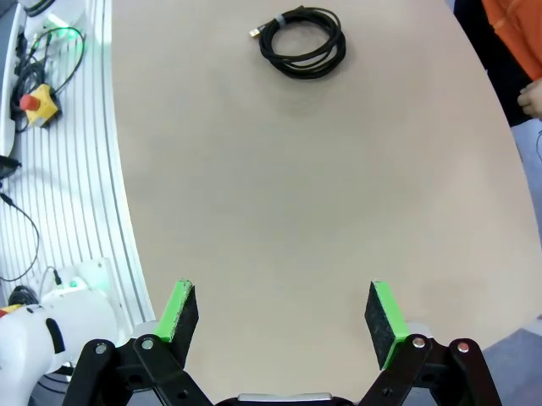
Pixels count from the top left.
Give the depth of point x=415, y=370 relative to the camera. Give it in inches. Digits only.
3.1
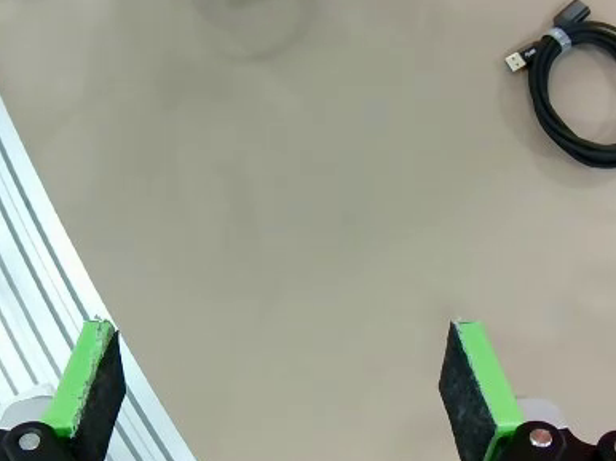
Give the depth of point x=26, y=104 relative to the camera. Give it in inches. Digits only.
16.9
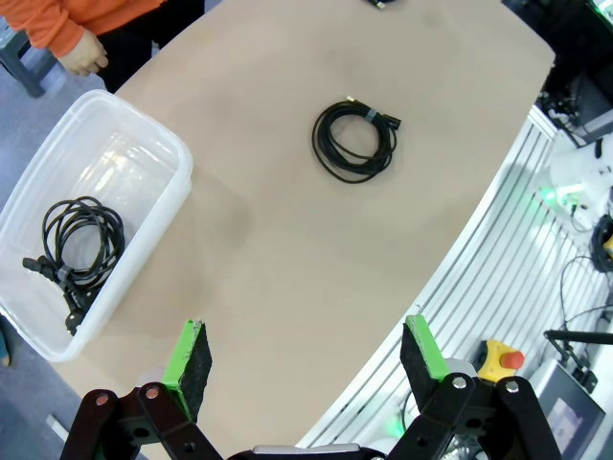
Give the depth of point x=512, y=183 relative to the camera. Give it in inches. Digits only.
27.9
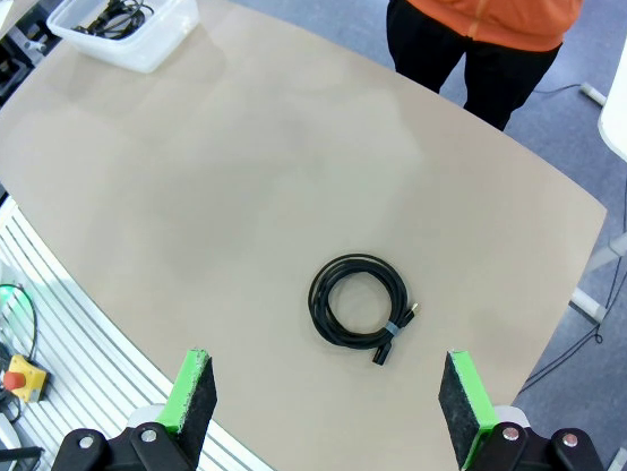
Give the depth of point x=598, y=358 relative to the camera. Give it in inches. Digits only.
48.9
